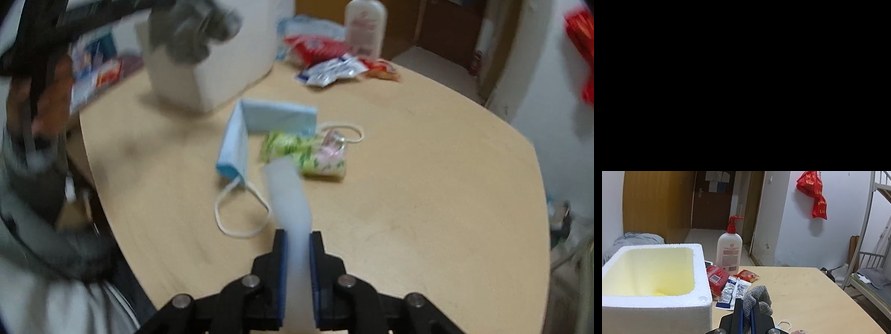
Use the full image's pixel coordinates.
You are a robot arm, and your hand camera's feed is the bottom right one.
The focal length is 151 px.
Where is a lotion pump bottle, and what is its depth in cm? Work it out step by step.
Location: (729, 250)
Opposite edges: (717, 243), (741, 246)
Size in pixels = sqrt((741 - 717)^2 + (246 - 243)^2) = 24 px
Actual size ≈ 7.9 cm
Distance from the camera = focal length * actual size / size in pixels = 151 * 7.9 / 24 = 49.7 cm
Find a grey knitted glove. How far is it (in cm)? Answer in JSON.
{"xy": [760, 296], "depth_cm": 12.7}
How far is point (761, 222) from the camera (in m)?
2.209
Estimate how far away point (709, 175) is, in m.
3.393
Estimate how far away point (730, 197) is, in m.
3.776
